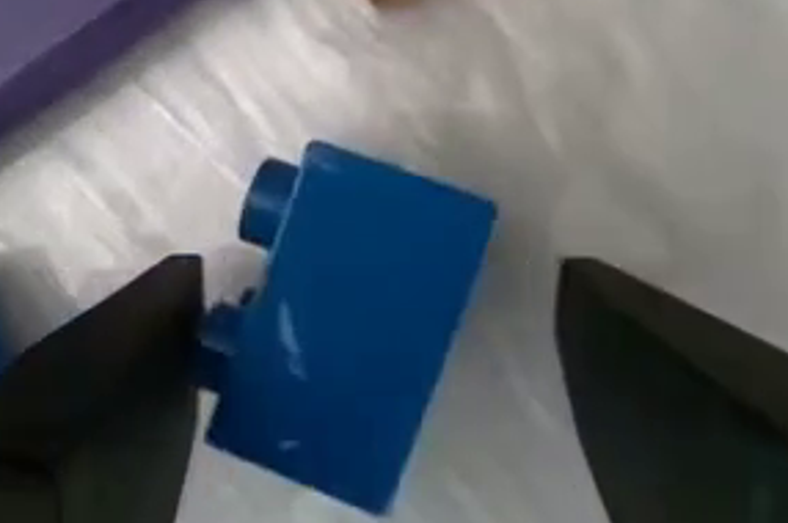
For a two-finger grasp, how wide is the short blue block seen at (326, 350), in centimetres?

~2.0 cm

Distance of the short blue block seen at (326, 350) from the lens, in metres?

~0.092 m

